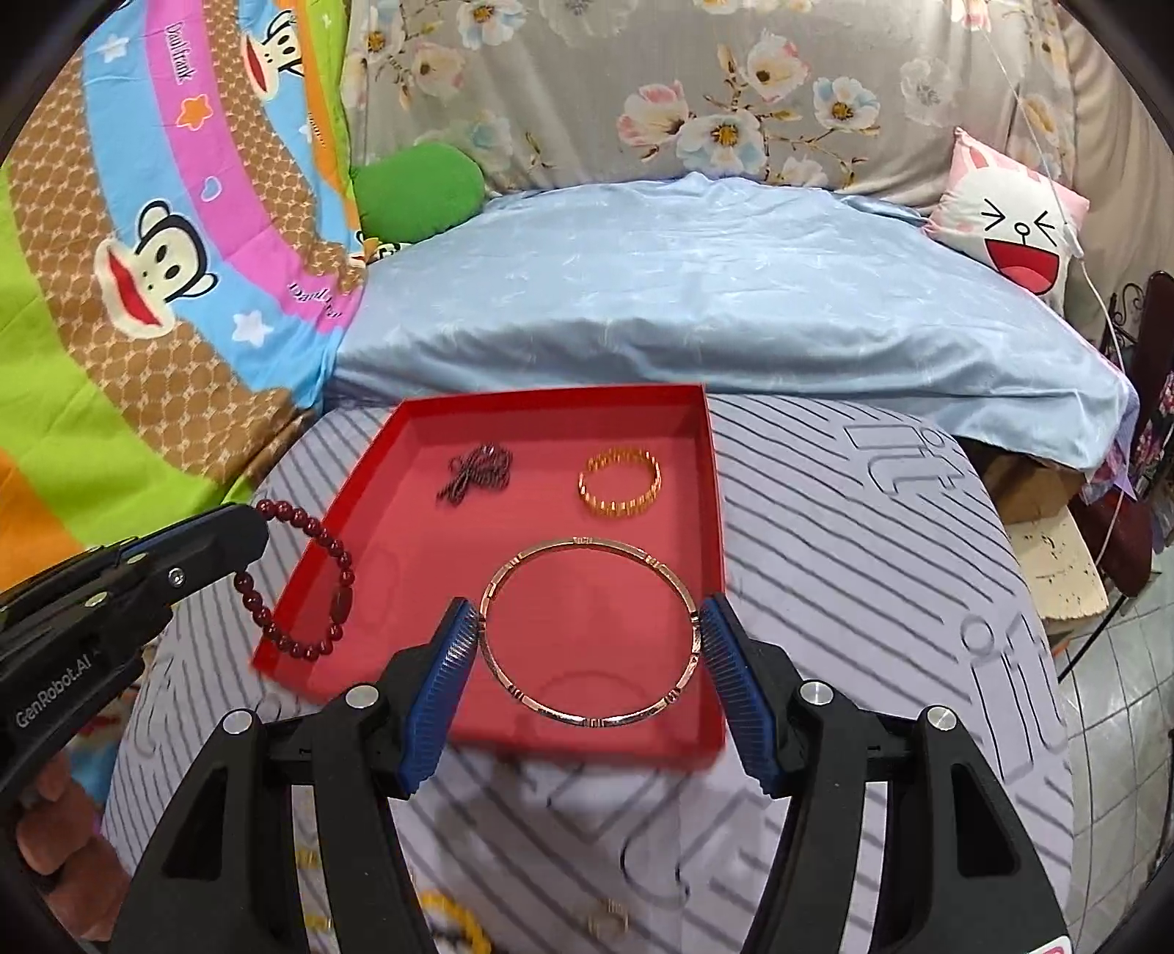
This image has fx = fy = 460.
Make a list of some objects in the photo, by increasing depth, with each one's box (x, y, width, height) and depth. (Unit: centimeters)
red tray: [254, 385, 471, 386]; 23.7 cm
light blue bed sheet: [328, 174, 809, 297]; 46.8 cm
green pillow: [352, 142, 133, 101]; 84.3 cm

